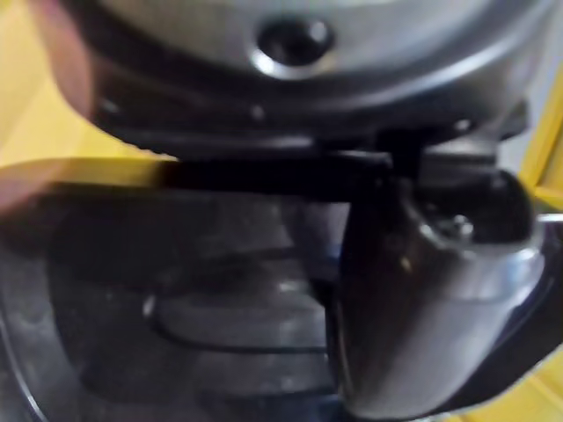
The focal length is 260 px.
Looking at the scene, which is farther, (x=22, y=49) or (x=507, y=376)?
(x=507, y=376)

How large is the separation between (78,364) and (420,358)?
0.483 feet

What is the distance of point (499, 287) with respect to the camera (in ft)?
0.157

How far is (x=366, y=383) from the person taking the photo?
7.4cm

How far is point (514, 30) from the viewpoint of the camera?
0.131 ft

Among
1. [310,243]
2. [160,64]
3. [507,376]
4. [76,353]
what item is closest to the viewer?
[160,64]

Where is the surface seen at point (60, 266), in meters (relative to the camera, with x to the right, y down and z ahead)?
(-0.086, 0.015, 0.096)

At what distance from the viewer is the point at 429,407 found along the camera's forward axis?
73 millimetres

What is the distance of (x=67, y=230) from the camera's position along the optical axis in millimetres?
88

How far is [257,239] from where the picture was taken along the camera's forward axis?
9.2cm

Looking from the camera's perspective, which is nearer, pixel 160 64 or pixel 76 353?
pixel 160 64

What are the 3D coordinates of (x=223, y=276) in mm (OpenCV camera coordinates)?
(-27, 19, 101)

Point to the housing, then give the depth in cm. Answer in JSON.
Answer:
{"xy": [177, 289], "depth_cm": 10.5}

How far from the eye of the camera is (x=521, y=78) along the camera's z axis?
47 mm

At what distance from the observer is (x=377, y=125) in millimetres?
47

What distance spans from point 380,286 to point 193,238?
63 mm

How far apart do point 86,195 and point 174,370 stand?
0.099m
